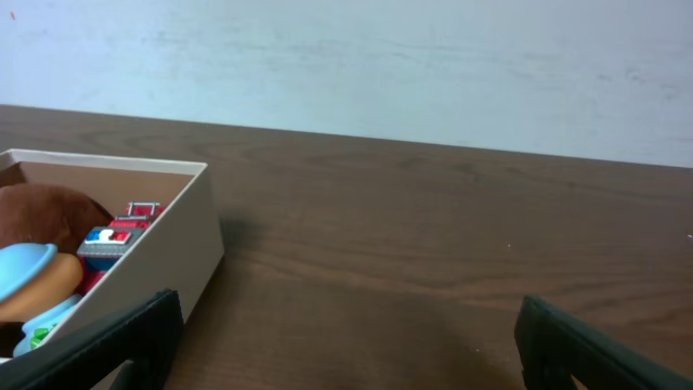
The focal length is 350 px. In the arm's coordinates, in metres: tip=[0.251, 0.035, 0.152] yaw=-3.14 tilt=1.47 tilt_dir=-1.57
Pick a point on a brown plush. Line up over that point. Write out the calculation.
Brown plush: pixel (51, 215)
Spot straight below the gripper: below the picture
Gap right in the picture ≈ -0.224 m
Gap up in the picture ≈ 0.154 m
Picture right, in the arm's axes = (cos(yaw), sin(yaw)) = (cos(-3.14), sin(-3.14)) = (-1.000, -0.002)
Picture up, in the arm's axes = (-sin(yaw), cos(yaw)) = (0.002, -1.000)
Move = gap right × picture right + gap up × picture up = -0.224 × (-1.000, -0.002) + 0.154 × (0.002, -1.000) = (0.224, -0.154) m
New position = tip + move = (0.251, 0.035) + (0.224, -0.154) = (0.475, -0.119) m
Distance to move = √(0.224² + (-0.154)²) = 0.272 m
Lined up already (within 0.02 m)? 0.272 ≥ 0.02, so no
